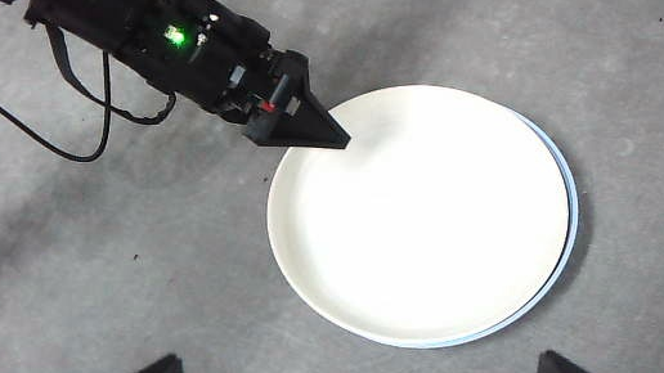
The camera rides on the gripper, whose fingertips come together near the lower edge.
tool tip to the white plate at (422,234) along axis (cm) ... 28.3
the white plate left-right offset from the gripper axis (cm) ... right 4.5
